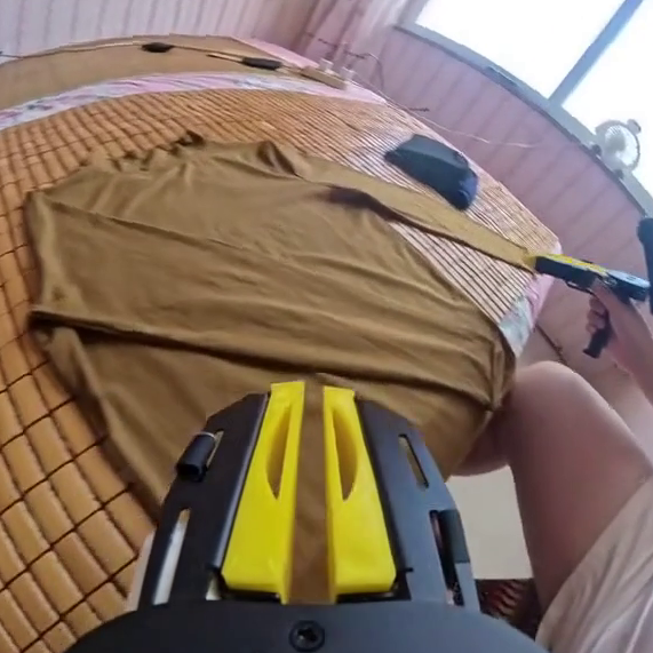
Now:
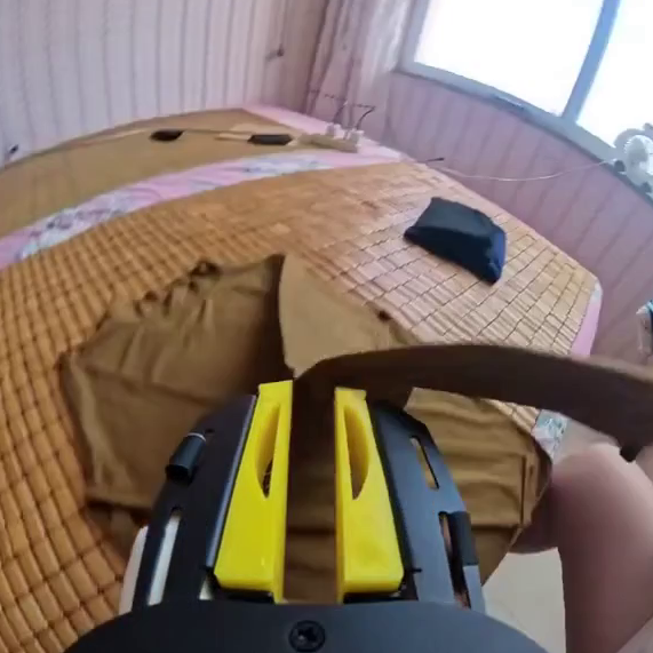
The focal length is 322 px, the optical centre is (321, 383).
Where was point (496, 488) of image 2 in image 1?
[467, 361]
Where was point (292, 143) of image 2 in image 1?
[281, 70]
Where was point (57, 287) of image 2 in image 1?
[31, 149]
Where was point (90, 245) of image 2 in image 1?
[71, 119]
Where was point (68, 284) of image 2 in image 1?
[43, 147]
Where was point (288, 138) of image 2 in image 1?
[278, 66]
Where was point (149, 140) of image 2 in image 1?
[138, 50]
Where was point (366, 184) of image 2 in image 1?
[351, 112]
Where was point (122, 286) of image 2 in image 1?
[101, 148]
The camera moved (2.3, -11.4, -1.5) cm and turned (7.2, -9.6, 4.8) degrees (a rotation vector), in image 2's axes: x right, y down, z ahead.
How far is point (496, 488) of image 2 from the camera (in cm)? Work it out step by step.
In image 1: (467, 361)
Lens distortion: too large to triangulate
Depth ≈ 32.4 cm
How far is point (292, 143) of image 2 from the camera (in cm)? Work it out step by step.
In image 1: (281, 70)
Lens distortion: too large to triangulate
Depth ≈ 92.8 cm
